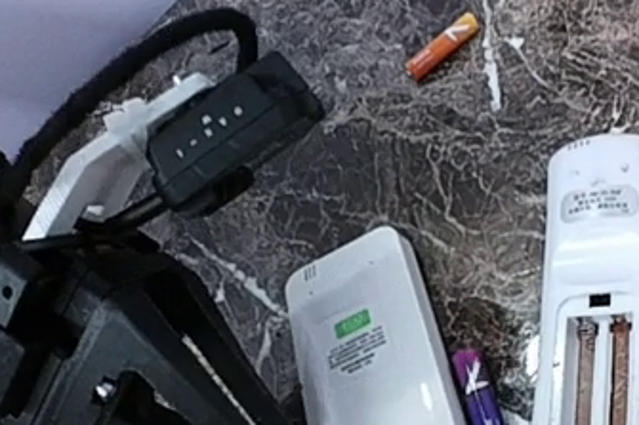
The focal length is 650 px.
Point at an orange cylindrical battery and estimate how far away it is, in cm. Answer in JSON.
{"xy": [441, 46], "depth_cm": 31.1}
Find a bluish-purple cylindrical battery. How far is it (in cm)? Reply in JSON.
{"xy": [485, 406], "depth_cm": 20.7}
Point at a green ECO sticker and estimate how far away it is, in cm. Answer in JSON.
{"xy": [351, 324], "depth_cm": 24.2}
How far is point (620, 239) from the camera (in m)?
0.201
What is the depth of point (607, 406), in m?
0.179
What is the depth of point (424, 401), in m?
0.212
